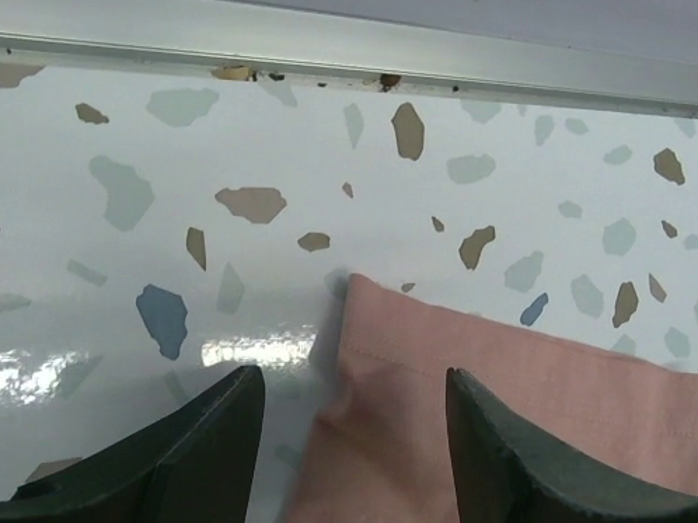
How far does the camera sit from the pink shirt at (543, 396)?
19.5cm
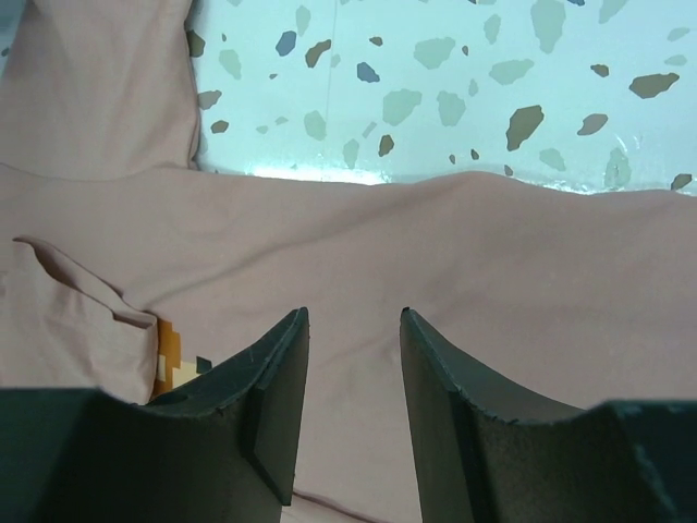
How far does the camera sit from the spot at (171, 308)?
30.9cm
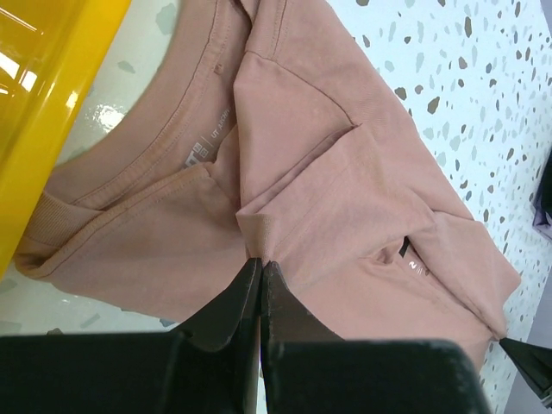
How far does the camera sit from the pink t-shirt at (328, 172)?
25.3cm
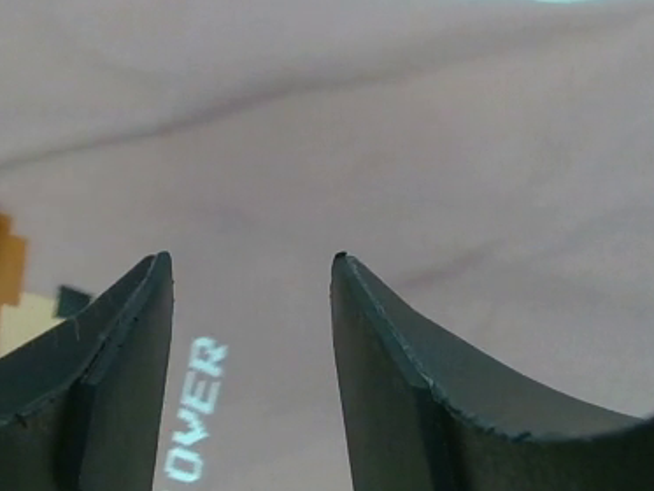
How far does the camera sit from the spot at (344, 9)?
22.9cm
